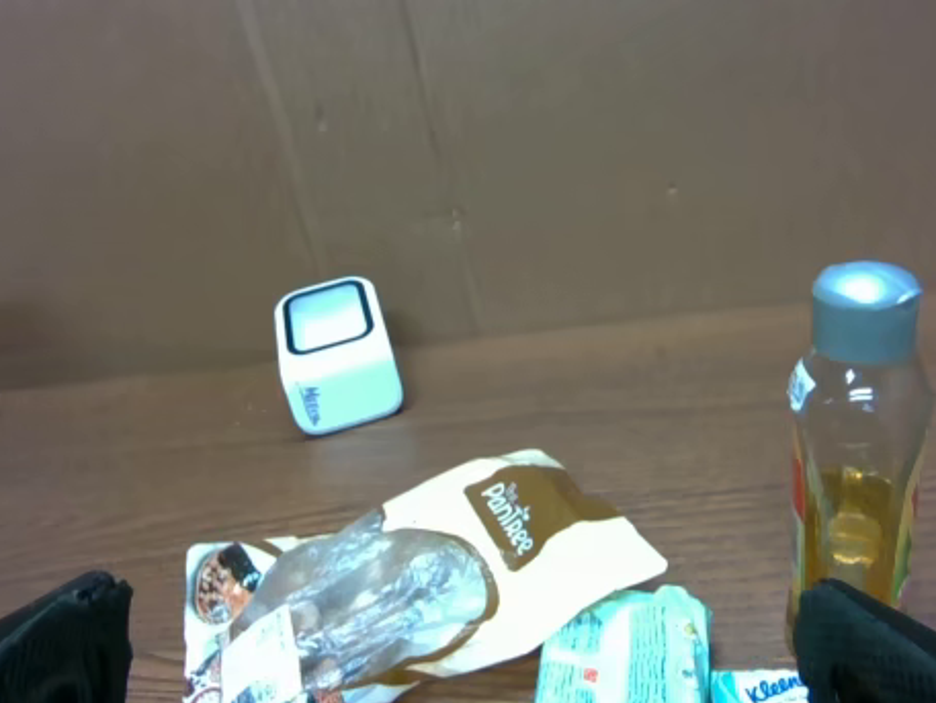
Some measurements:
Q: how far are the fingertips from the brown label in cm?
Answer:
25.7 cm
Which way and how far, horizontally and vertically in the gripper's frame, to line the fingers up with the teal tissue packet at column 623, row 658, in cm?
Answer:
5.7 cm to the right; 14.5 cm down
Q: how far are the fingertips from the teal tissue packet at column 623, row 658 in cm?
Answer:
19.7 cm
